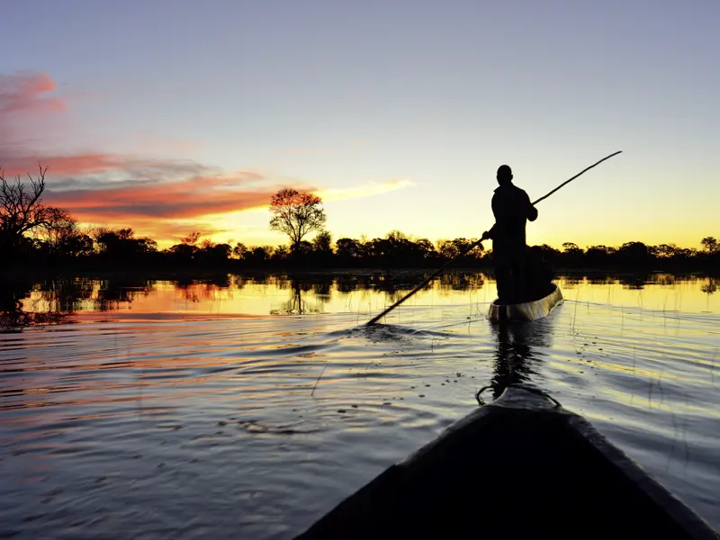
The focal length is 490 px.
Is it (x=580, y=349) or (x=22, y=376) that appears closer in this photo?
(x=22, y=376)

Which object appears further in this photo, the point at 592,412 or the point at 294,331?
the point at 294,331

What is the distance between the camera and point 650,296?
21797 mm

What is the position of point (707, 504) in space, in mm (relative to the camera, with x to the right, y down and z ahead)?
(2170, 1463, 3031)

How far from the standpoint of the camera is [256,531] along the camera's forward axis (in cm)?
281

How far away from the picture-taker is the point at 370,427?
4.50 metres

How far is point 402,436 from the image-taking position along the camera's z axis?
4227 millimetres

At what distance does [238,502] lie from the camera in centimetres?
314

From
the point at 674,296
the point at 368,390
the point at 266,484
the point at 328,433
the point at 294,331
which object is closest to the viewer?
the point at 266,484

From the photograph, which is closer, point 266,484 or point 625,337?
point 266,484

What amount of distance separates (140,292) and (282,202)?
4039cm

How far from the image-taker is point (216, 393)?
5832 mm

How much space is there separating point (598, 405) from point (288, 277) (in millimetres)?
41850

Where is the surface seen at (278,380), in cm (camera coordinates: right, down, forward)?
(-108, 146, 645)

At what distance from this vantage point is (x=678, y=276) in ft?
151

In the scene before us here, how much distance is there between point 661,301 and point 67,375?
20378mm

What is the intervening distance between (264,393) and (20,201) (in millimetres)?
51958

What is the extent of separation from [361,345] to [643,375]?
4.66m

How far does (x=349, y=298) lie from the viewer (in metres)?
20.8

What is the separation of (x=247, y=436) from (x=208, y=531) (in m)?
1.52

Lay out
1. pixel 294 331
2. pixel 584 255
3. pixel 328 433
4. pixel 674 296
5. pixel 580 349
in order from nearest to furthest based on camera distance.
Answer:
pixel 328 433 → pixel 580 349 → pixel 294 331 → pixel 674 296 → pixel 584 255

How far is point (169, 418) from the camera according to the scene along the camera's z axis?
16.0 feet

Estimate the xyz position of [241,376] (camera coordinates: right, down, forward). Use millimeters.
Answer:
(-1627, 1466, 6680)
